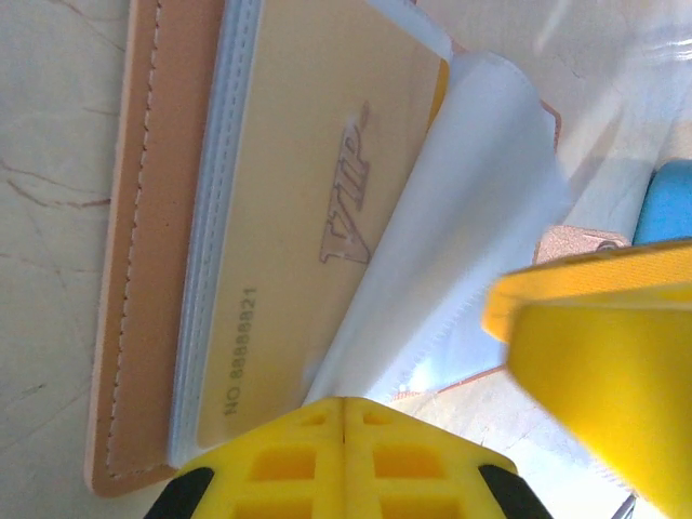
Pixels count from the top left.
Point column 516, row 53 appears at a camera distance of 14 cm.
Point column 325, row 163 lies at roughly 9 cm from the camera.
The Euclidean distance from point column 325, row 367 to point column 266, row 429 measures 3 cm.
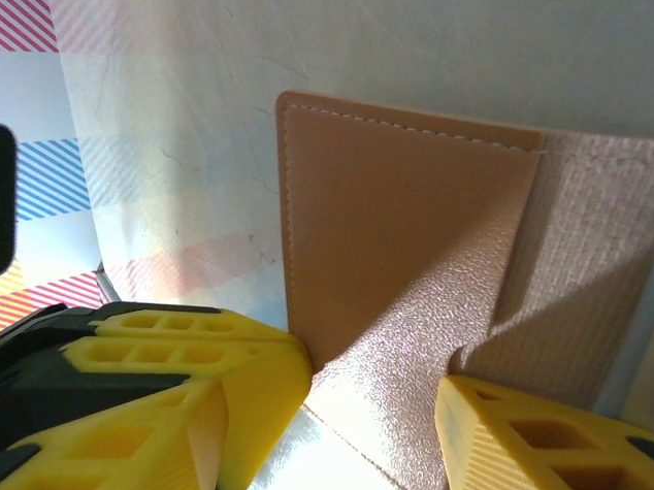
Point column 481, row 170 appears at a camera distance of 7 cm.
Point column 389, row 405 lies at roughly 11 cm from the camera.
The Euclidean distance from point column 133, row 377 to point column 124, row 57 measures 21 cm.
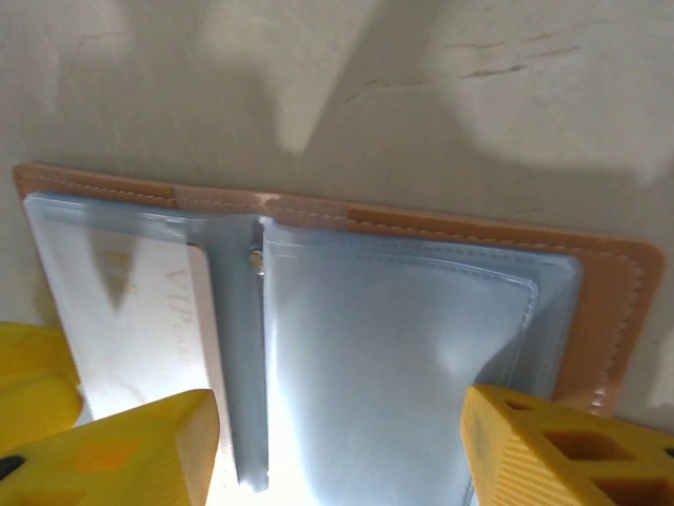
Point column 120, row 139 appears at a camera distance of 10 cm.
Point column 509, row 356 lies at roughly 9 cm from the camera.
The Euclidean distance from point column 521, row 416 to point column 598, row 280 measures 3 cm.
